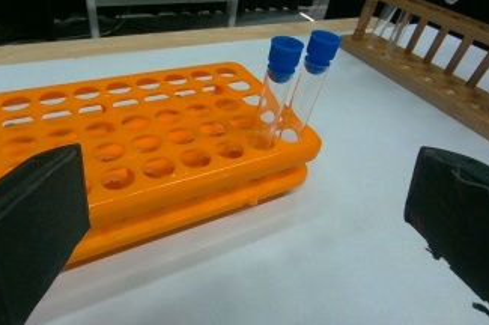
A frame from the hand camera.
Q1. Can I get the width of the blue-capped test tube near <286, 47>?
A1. 1.4cm

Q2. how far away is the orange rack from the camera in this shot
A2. 20.9cm

